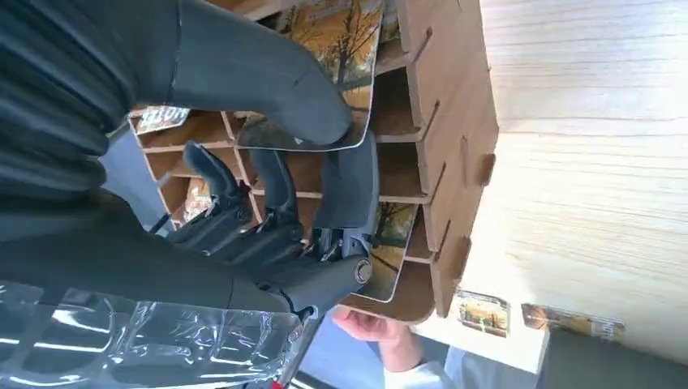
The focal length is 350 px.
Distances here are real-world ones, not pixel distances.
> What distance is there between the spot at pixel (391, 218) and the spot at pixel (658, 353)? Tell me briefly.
Best guess: 33.9 cm.
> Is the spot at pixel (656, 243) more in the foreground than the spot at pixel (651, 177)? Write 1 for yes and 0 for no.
0
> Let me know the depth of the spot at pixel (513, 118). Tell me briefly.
21.3 cm from the camera.
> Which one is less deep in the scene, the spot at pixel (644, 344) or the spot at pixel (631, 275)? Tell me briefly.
Closer: the spot at pixel (631, 275)
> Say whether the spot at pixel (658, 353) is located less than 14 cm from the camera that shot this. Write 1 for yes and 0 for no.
0
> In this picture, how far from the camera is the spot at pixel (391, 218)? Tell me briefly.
Looks like 16.4 cm.
